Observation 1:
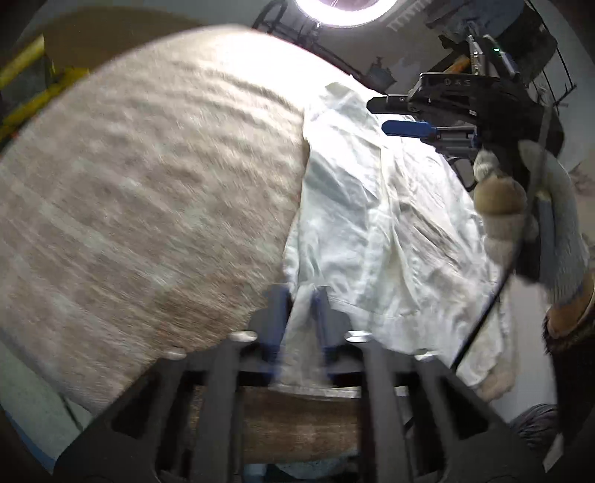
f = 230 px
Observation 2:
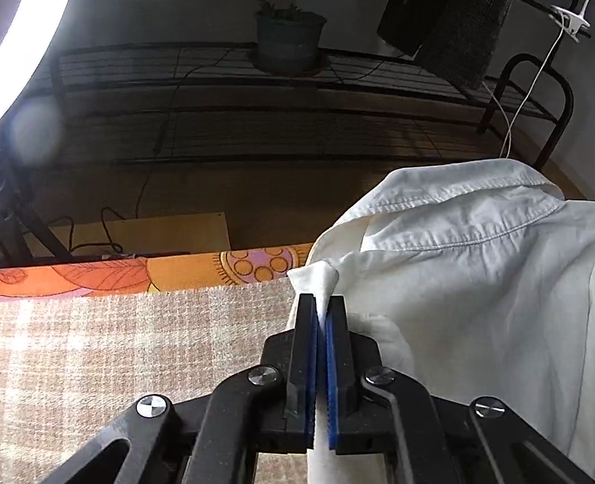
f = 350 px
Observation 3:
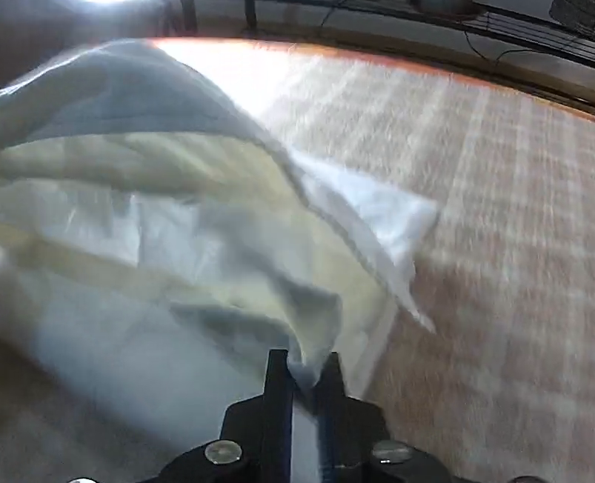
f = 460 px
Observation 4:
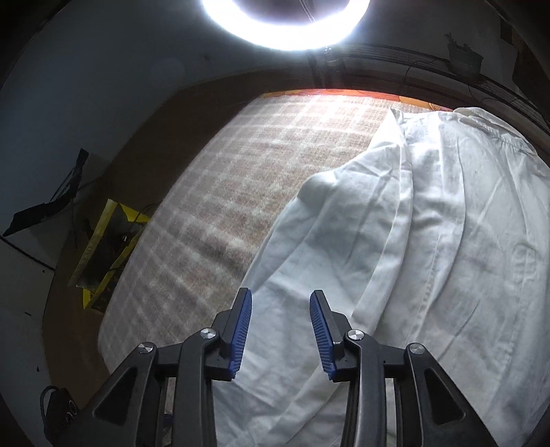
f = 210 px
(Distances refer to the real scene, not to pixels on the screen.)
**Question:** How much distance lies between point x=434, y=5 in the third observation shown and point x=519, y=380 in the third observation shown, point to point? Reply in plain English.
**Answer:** approx 1.021m

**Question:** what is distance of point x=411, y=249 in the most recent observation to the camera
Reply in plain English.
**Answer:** It's 0.155m away.

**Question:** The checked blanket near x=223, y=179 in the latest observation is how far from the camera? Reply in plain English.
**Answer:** I'd estimate 0.305m.

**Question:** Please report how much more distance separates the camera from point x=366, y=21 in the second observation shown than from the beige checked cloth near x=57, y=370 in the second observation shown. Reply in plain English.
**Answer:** About 0.836m.

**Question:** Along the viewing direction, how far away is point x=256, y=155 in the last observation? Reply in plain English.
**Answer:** That's 0.301m.

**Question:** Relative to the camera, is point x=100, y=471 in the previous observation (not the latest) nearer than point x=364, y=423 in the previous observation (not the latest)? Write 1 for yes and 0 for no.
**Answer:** 0

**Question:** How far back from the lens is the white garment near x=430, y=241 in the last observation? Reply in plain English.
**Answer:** 0.155m.

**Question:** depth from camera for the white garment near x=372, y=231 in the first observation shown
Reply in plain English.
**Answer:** I'd estimate 0.194m.

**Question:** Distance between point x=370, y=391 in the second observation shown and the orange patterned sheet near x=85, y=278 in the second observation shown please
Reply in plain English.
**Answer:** About 0.221m, straight-line.

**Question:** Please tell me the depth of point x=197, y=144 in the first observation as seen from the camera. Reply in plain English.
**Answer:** Around 0.154m.

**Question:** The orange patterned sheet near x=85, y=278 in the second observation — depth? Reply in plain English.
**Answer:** Close to 0.221m.

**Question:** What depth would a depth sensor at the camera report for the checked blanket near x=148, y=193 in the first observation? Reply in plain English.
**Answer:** Approximately 0.119m.

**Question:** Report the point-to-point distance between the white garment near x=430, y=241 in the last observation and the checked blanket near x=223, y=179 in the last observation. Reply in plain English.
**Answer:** My estimate is 0.278m.

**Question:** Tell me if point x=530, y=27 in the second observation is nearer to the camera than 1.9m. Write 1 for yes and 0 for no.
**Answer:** 1

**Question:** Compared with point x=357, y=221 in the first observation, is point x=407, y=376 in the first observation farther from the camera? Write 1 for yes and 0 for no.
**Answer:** 0

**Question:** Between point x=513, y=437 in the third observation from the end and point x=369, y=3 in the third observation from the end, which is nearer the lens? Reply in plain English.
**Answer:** Looks like point x=513, y=437 in the third observation from the end.

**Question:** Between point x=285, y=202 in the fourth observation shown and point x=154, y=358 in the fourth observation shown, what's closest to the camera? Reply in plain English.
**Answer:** Point x=154, y=358 in the fourth observation shown is closest.

